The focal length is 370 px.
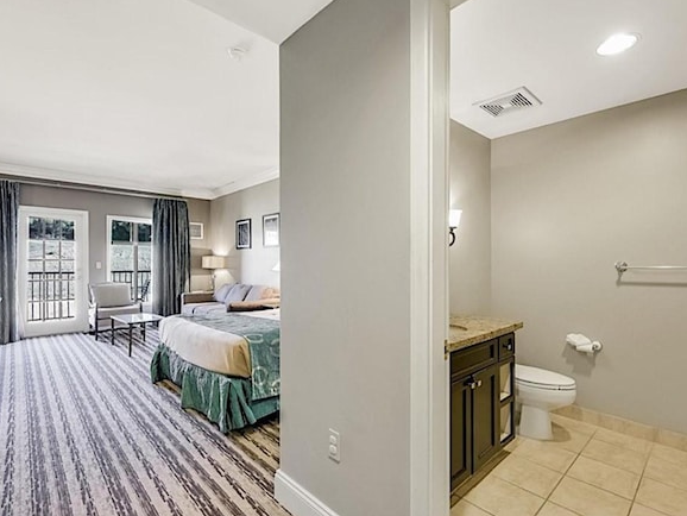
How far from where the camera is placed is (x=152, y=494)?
1.93 m

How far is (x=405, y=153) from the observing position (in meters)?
1.32

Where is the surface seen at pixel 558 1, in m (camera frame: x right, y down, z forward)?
(0.99, -1.18, 1.67)

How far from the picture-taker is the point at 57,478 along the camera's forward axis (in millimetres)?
2055

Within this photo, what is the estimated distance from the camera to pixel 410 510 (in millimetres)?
1283

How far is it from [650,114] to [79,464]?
4324 mm

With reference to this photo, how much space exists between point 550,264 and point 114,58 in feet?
11.7

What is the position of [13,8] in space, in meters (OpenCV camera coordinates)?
(-1.80, -1.36, 2.03)

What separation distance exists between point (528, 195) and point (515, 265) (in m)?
0.60

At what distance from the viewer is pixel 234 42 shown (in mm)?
2335

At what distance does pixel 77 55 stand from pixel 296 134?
1.83m

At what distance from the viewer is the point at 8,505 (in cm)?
183

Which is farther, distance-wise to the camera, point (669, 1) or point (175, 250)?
point (175, 250)

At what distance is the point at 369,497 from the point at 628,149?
283 cm

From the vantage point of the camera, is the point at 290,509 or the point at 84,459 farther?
the point at 84,459

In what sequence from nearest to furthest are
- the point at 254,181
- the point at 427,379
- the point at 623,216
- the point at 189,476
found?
the point at 427,379, the point at 189,476, the point at 623,216, the point at 254,181

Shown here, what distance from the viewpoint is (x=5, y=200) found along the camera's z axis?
212 inches

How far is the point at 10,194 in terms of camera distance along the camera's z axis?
5.43 meters

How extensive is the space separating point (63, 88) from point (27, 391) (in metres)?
2.69

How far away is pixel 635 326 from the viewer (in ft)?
8.41

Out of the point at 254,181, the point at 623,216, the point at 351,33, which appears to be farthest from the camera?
the point at 254,181

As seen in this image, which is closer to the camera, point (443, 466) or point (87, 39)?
point (443, 466)

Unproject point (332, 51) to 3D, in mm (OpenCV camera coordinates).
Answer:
(-49, -916, 1631)
